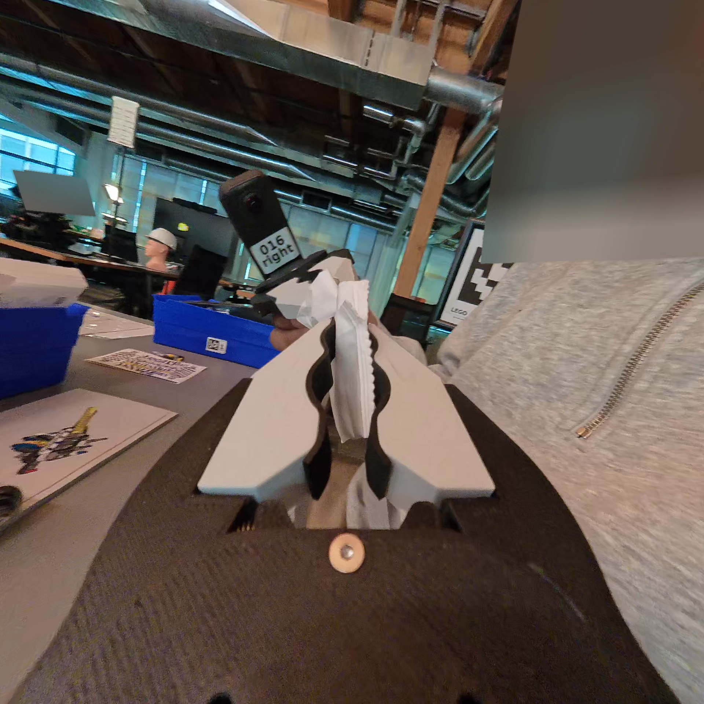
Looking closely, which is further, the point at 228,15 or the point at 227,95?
the point at 227,95

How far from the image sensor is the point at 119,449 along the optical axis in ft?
0.93

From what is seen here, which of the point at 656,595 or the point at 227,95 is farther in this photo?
the point at 227,95

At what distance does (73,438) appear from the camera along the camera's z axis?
0.28 meters

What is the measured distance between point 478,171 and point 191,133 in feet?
16.01

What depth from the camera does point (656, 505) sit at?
0.399 feet

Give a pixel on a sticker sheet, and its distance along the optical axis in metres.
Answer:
[146, 365], 0.508 metres

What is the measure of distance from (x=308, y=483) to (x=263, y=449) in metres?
0.01

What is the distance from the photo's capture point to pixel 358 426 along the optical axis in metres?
0.12

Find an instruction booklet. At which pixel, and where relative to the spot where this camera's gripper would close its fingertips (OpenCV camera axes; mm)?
(72, 434), offset (-270, 94, 132)

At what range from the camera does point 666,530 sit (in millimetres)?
112

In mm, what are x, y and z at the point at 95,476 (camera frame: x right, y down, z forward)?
(-217, 105, 249)

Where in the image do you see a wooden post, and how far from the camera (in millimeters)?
(430, 213), 2901 millimeters

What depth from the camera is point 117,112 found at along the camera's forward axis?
229.7 centimetres

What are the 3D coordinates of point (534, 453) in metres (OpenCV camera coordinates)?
(0.119, 0.066, 0.191)

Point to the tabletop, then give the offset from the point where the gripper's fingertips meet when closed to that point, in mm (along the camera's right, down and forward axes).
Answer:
(134, 463), offset (-203, 118, 123)

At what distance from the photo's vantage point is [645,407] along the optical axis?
158 mm

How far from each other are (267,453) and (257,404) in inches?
0.73

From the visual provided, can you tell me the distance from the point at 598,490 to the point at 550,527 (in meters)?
0.12

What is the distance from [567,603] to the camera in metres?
0.04

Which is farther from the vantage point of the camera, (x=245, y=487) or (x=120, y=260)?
(x=120, y=260)
